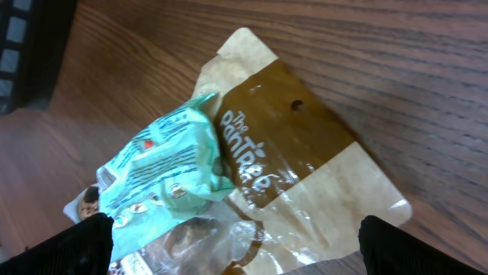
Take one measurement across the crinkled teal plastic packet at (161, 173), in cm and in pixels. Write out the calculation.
Physical size ~ 6.2 cm
Edges: (138, 133), (188, 219)
Size in pixels = sqrt((188 - 138)**2 + (219 - 133)**2) = 99 px
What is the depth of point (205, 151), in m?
0.134
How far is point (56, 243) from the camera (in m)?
0.068
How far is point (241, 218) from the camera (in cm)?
15.0
